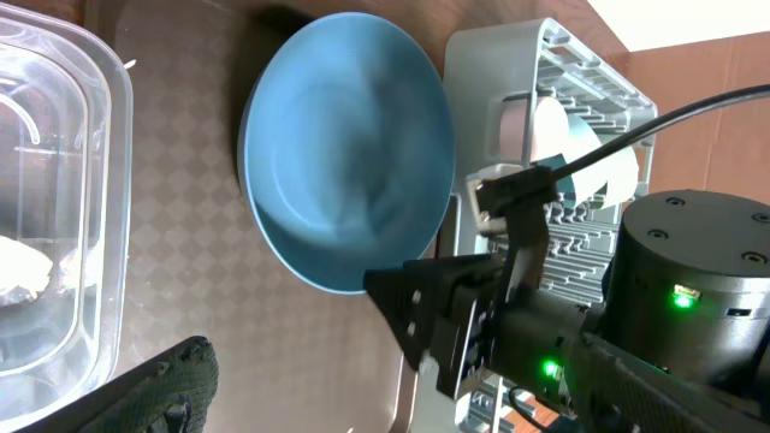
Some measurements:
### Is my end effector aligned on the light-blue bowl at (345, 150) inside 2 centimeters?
No.

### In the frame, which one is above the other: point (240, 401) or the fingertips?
The fingertips.

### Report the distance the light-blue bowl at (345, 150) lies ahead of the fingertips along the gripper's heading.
0.254 meters.

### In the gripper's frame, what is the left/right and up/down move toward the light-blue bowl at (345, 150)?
0.035 meters to the left, then 0.024 meters down.

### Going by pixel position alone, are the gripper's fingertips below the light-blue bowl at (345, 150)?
Yes.

